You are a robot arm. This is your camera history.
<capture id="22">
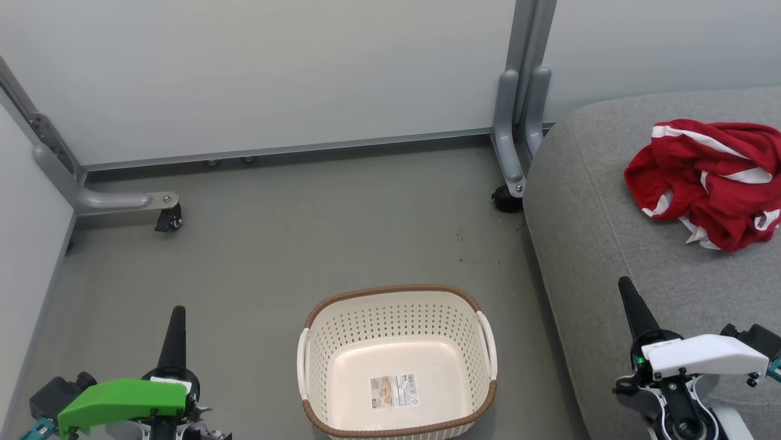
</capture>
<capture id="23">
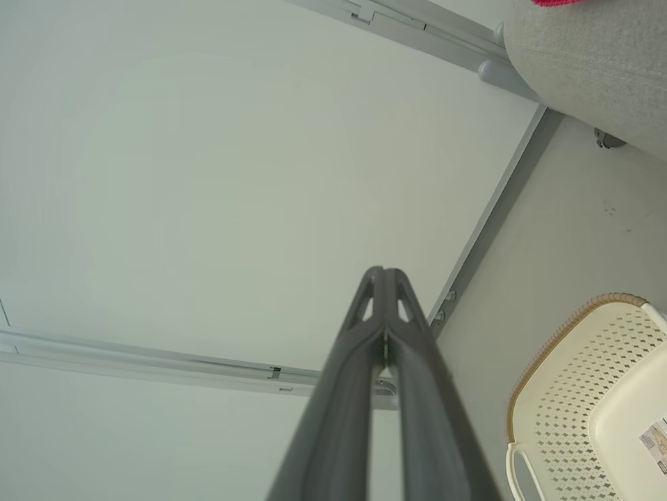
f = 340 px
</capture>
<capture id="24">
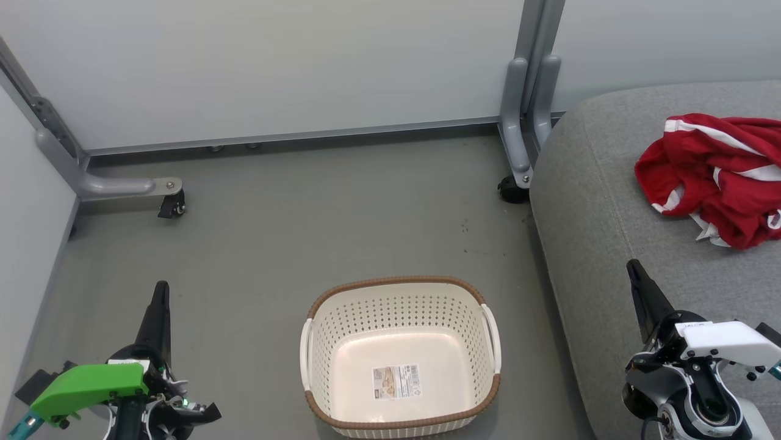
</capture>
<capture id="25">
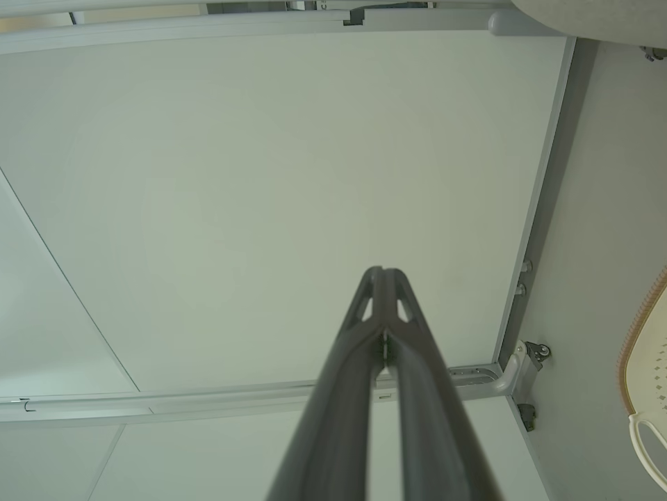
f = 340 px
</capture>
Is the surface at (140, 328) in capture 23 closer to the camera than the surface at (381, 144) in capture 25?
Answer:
nope
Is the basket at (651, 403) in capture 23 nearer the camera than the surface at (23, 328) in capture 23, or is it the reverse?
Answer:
the basket at (651, 403) in capture 23
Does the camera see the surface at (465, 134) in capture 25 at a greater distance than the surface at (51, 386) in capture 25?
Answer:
nope
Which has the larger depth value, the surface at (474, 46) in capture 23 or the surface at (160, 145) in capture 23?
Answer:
the surface at (160, 145) in capture 23
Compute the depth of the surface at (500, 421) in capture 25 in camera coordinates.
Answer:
around 89.7 centimetres
